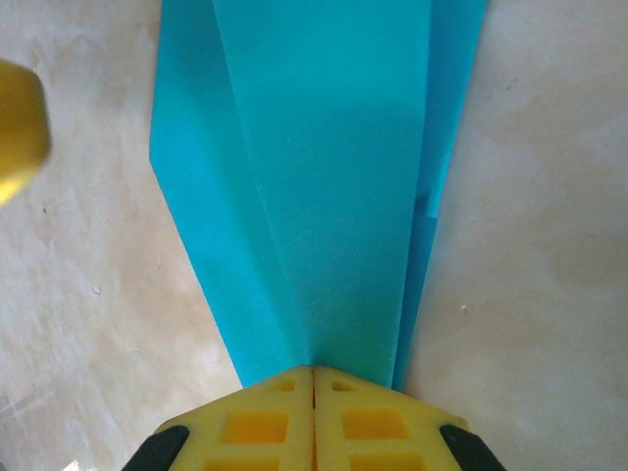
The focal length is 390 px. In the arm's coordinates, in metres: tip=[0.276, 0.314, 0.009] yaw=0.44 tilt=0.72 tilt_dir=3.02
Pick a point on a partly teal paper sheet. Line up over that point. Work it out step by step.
Partly teal paper sheet: pixel (287, 132)
Going straight down, the gripper lands at: (320, 382)
Error right in the picture ≈ -0.001 m
Error up in the picture ≈ 0.058 m
Picture right, in the arm's axes = (cos(yaw), sin(yaw)) = (cos(0.44), sin(0.44)) = (0.905, 0.426)
Picture up, in the arm's axes = (-sin(yaw), cos(yaw)) = (-0.426, 0.905)
Move = error right × picture right + error up × picture up = -0.001 × (0.905, 0.426) + 0.058 × (-0.426, 0.905) = (-0.026, 0.052) m
Target = tip + move = (0.276, 0.314) + (-0.026, 0.052) = (0.250, 0.366) m
Length of the move = √((-0.026)² + 0.052²) = 0.058 m
Lined up to begin with (within 0.02 m)? 0.058 ≥ 0.02, so no
